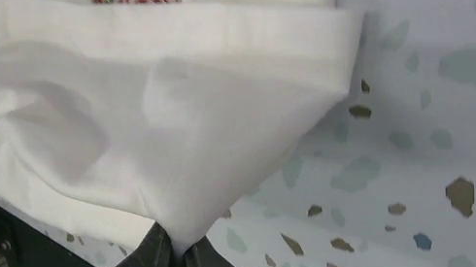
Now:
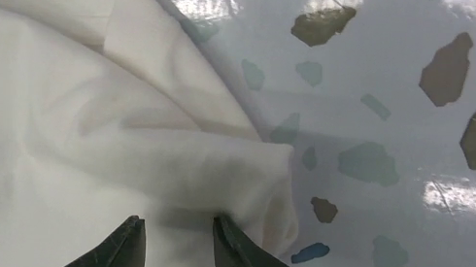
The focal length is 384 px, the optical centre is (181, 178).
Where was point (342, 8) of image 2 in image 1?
out of view
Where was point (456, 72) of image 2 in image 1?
out of view
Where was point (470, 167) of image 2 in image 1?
out of view
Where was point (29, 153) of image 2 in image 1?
out of view
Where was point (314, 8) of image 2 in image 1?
out of view
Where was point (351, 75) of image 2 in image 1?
out of view
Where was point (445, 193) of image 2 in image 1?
out of view
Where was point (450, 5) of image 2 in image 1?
out of view
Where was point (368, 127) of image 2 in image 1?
out of view
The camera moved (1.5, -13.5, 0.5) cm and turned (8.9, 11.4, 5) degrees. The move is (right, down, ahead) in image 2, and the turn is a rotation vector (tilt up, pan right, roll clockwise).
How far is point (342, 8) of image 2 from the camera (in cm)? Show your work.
Same point in image 1: out of view, so can't triangulate
Depth by eye ≈ 12.0 cm
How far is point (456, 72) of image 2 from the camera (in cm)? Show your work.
Same point in image 1: out of view, so can't triangulate
Depth by eye ≈ 11.3 cm
